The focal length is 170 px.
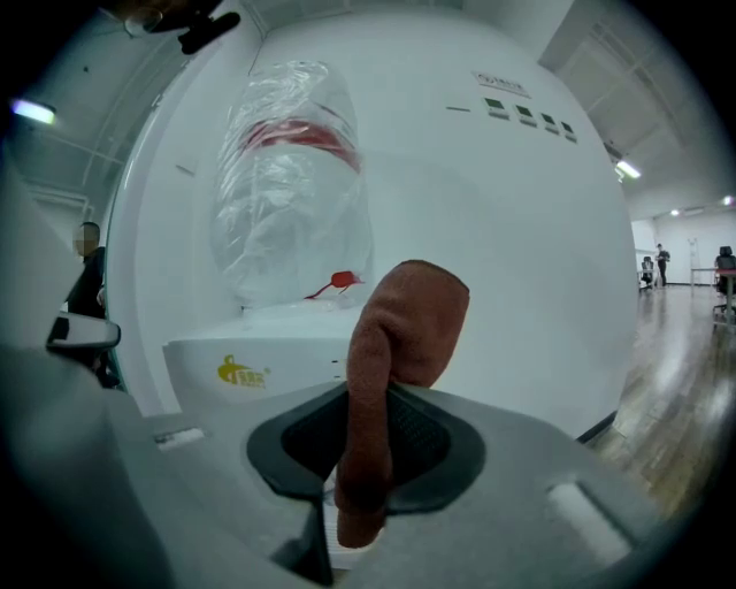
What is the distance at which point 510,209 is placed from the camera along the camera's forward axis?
0.36 m

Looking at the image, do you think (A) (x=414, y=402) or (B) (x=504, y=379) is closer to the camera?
(A) (x=414, y=402)

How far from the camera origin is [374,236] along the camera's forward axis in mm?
401

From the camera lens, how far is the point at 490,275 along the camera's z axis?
1.243 feet

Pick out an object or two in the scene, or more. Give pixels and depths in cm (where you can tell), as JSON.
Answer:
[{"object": "cloth", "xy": [398, 328], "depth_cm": 9.8}, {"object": "bottle", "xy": [288, 184]}, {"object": "dispenser", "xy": [259, 345], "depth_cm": 12.9}]

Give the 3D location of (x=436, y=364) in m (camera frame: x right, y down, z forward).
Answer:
(0.043, 0.043, 0.103)

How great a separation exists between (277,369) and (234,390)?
0.06 meters

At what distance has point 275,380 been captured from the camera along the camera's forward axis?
135 mm

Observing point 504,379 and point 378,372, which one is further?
point 504,379

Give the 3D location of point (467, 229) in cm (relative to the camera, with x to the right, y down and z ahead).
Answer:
(24.3, -16.7, 37.8)

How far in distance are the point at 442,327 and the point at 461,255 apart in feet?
1.16

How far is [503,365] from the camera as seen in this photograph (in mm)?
387

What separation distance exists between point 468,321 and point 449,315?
0.35 meters

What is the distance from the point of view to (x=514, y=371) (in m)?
0.38

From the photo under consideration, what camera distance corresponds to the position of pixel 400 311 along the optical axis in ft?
0.33

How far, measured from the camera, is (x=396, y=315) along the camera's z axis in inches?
3.89

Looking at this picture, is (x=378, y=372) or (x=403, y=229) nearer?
(x=378, y=372)

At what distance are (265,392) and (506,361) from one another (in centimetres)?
54.3
